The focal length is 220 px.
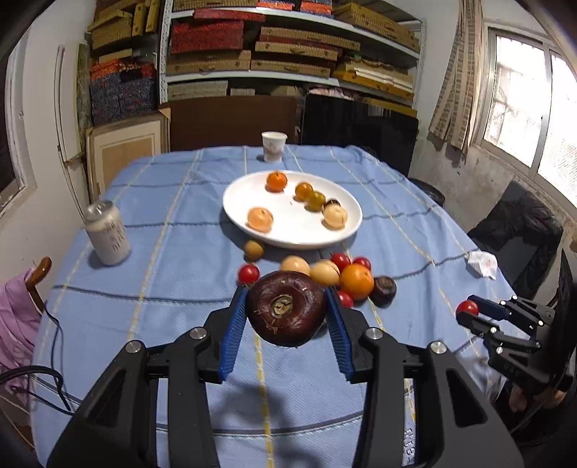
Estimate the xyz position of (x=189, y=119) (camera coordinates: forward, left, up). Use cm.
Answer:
(115.4, 59.8, 73.6)

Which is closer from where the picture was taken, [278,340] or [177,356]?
[177,356]

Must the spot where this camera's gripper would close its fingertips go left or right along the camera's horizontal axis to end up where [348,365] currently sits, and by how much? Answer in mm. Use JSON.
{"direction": "right", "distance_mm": 22}

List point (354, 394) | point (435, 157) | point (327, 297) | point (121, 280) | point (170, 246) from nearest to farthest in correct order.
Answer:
point (327, 297) < point (354, 394) < point (121, 280) < point (170, 246) < point (435, 157)

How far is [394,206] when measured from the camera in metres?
0.492

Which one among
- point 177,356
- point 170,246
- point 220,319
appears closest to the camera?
point 177,356

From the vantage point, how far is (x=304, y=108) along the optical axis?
4.033ft

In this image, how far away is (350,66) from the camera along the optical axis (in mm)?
1169

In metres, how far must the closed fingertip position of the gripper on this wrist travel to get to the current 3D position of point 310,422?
0.145

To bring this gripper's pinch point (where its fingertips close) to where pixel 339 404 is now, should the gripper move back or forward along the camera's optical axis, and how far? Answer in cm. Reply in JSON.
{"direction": "forward", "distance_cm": 4.0}

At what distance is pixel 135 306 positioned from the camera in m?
0.231

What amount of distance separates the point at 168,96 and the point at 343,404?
161.2 cm

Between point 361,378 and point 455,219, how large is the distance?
1.801 metres

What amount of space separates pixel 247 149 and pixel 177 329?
2.069ft

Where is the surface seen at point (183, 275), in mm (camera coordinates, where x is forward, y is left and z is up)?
(284, 143, -53)

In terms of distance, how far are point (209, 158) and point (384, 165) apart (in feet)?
1.939

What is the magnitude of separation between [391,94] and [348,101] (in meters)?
0.457

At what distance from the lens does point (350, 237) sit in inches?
15.26

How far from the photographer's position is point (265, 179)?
1.562 feet

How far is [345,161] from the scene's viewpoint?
0.712 metres

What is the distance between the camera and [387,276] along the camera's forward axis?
29.5 cm

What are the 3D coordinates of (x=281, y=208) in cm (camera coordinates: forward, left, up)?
(42.5, 0.8, 5.5)

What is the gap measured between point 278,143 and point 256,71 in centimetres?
93.9

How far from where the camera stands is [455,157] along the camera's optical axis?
1.216 m

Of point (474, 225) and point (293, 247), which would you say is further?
point (474, 225)

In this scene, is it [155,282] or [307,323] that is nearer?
[307,323]

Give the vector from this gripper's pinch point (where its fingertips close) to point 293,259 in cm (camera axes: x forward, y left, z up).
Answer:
(15.3, -1.0, 0.6)
